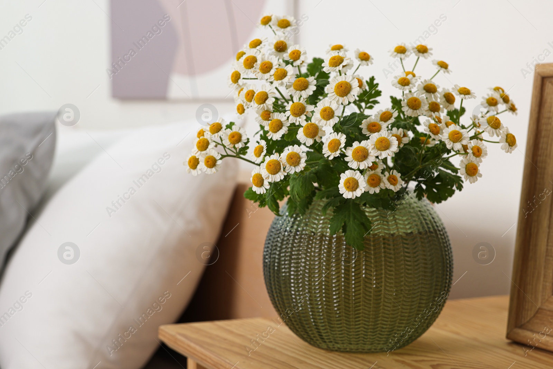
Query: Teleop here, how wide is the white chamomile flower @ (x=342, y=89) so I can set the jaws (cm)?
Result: About 2.2 centimeters.
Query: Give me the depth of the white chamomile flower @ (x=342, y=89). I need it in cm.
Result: About 53.6 centimeters.
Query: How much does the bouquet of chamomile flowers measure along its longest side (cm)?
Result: About 23.0 centimeters.
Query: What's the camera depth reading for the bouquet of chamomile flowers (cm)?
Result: About 54.5 centimeters.
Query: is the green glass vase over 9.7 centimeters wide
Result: Yes.
